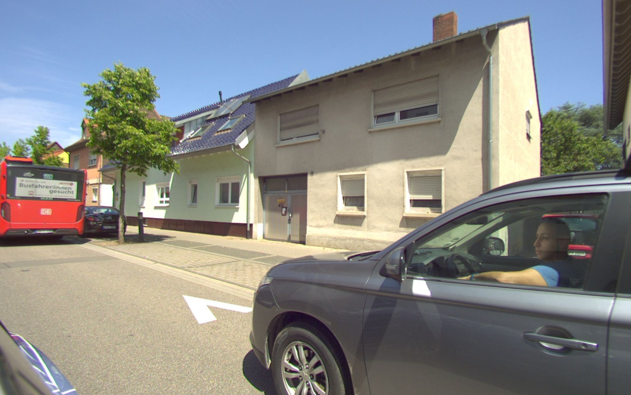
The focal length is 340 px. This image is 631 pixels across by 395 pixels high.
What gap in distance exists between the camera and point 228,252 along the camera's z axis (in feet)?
36.8

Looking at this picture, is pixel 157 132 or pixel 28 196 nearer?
pixel 28 196

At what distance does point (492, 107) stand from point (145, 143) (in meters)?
11.3

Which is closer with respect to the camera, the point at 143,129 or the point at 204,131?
the point at 143,129

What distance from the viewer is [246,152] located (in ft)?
50.1

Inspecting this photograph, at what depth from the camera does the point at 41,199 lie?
11.3 m

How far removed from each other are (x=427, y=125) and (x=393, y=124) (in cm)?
118

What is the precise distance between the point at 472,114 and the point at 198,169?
13654 millimetres

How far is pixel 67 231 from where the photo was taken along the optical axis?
38.8 ft

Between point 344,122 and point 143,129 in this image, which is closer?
point 344,122

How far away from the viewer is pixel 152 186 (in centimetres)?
2141

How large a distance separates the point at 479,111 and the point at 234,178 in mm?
10875

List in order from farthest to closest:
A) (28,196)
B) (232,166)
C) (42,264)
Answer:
(232,166)
(28,196)
(42,264)

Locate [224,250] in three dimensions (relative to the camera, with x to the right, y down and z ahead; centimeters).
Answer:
(-319, 179, 1175)

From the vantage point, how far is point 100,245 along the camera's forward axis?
12912mm

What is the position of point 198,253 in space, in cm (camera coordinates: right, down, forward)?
(-380, 176, 1082)

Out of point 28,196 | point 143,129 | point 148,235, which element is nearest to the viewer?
point 28,196

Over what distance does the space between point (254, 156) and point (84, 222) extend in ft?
22.9

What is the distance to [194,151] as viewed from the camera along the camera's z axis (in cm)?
1622

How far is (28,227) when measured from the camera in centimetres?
1105

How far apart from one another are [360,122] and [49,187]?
10983 mm

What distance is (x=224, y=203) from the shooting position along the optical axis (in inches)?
656

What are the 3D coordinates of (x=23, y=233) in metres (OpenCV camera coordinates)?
(-9.72, 1.18, 10.98)
